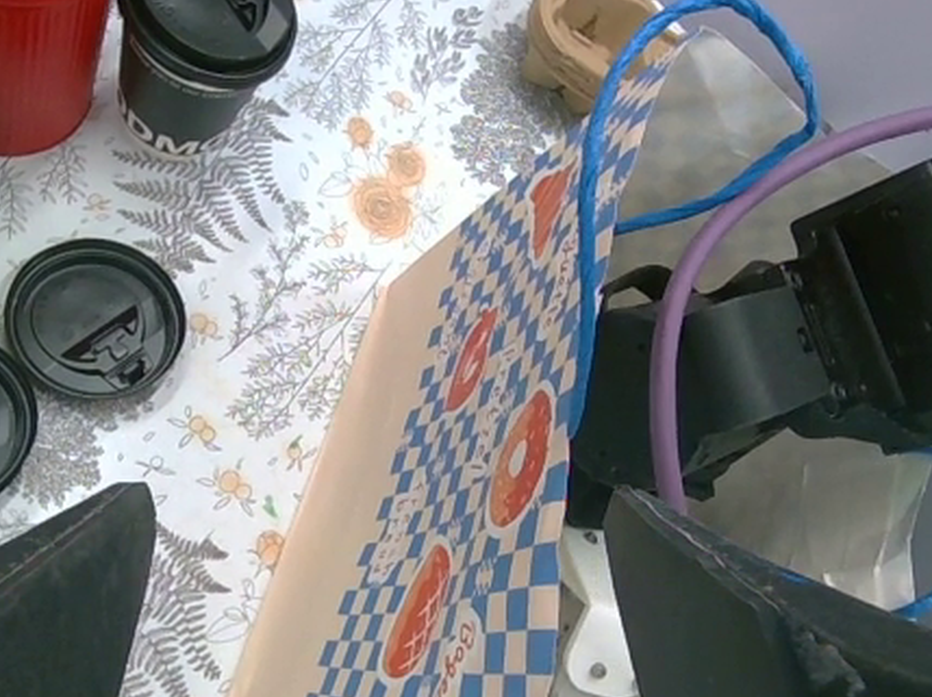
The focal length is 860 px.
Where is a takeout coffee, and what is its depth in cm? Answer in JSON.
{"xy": [209, 14], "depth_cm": 41.4}
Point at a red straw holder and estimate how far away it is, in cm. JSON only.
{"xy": [16, 35], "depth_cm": 37.7}
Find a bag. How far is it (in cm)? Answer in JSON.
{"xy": [455, 504], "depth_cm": 30.2}
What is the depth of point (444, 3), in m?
0.639
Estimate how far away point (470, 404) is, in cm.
32.7
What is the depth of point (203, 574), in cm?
46.2
